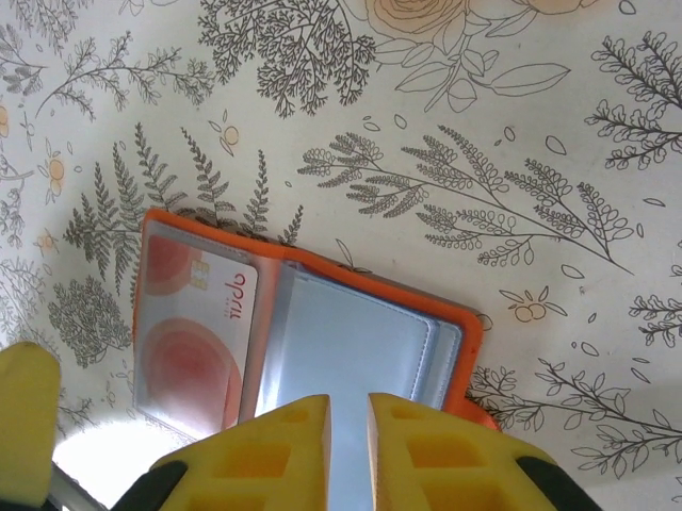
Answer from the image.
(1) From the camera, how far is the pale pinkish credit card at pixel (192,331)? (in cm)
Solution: 17.7 centimeters.
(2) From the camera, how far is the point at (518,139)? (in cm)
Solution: 12.2 centimeters.
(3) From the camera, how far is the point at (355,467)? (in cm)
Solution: 15.6 centimeters.
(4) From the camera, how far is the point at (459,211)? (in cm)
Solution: 13.3 centimeters.
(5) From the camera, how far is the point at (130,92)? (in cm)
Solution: 19.2 centimeters.
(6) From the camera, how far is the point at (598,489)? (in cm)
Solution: 12.6 centimeters.
